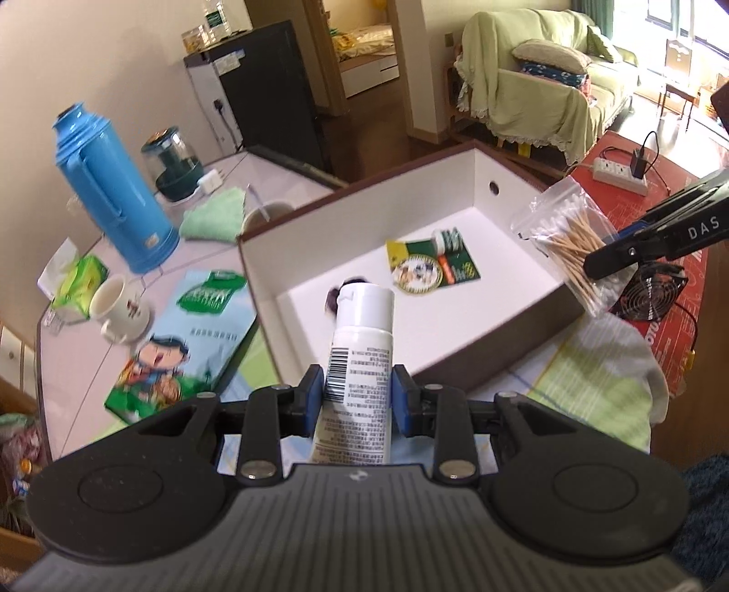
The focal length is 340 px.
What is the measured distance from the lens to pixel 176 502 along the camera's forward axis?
1.78 inches

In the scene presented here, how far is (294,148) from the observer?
1084mm

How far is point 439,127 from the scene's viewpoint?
1.977 m

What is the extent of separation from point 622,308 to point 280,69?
1058 millimetres

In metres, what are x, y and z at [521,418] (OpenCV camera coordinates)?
(0.043, 0.034, 0.077)

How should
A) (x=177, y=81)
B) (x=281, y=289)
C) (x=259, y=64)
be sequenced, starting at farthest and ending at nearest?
(x=177, y=81) > (x=259, y=64) > (x=281, y=289)

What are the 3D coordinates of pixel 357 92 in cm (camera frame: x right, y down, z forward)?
(-0.2, -184.8, 280.0)

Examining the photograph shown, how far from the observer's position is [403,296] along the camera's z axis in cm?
41.8

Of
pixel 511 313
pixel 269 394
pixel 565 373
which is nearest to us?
pixel 269 394

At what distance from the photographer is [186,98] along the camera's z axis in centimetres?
96.3

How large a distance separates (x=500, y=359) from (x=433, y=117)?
2038mm

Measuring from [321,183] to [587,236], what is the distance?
0.520m

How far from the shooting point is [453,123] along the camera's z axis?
200.5cm

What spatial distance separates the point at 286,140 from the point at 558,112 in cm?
134.6

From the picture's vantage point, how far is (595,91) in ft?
4.944

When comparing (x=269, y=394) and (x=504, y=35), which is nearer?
(x=269, y=394)

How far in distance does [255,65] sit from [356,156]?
4.492ft

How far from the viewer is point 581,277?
0.648 ft

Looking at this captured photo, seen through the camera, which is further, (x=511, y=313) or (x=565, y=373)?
(x=511, y=313)

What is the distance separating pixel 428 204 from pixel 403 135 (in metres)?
2.033

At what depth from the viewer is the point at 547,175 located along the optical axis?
1.694 metres

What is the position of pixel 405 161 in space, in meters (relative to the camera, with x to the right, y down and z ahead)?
(0.297, -0.803, 2.002)

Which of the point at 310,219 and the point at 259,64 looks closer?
the point at 310,219
